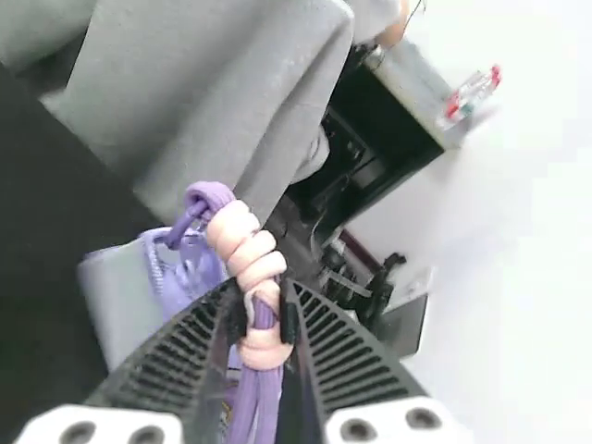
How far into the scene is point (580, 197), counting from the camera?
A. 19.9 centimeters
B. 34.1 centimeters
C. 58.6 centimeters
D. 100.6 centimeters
D.
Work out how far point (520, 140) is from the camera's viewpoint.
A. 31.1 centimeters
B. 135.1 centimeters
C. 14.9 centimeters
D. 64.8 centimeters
B.
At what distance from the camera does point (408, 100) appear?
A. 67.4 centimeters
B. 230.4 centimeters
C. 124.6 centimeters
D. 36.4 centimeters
C.
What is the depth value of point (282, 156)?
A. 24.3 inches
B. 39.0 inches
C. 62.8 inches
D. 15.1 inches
A.
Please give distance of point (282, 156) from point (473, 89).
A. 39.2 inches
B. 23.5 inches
A.
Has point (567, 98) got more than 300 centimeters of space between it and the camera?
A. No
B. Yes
A.
